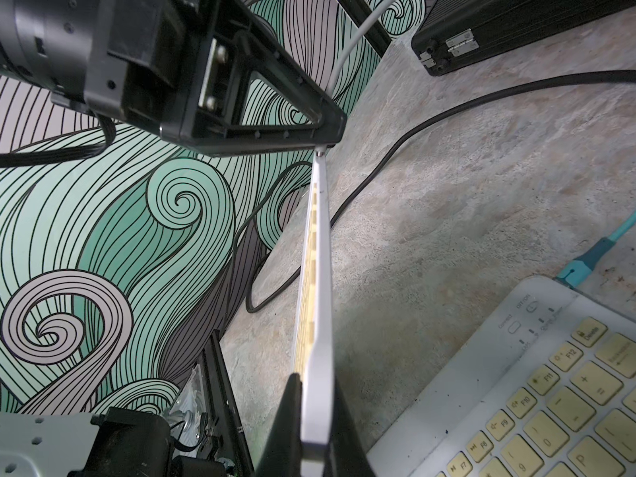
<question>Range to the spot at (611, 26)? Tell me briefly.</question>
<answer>The spot at (611, 26) sits 23.1 centimeters from the camera.</answer>
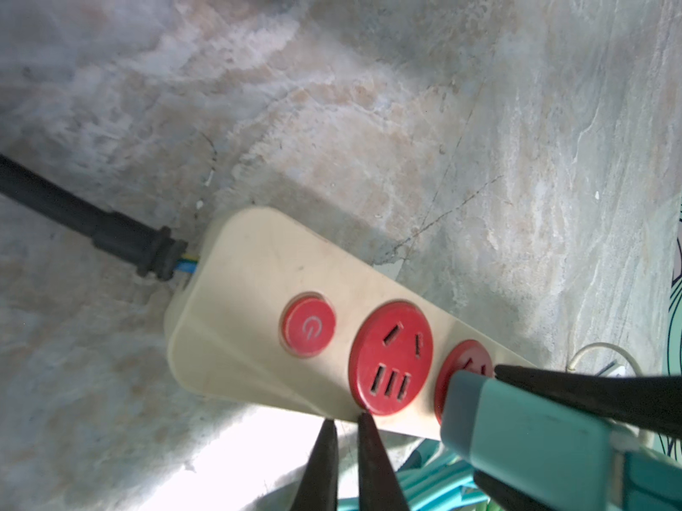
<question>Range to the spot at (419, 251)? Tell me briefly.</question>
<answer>The spot at (419, 251) sits 14.6 centimeters from the camera.</answer>
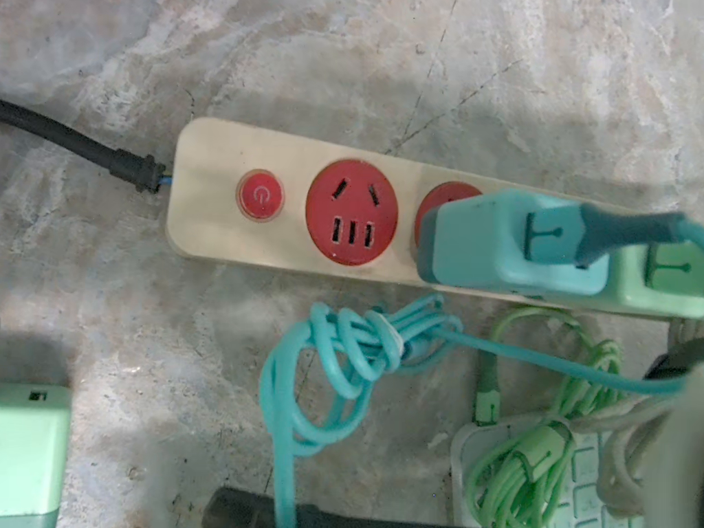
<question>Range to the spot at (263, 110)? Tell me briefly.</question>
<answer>The spot at (263, 110) sits 19.4 centimeters from the camera.</answer>
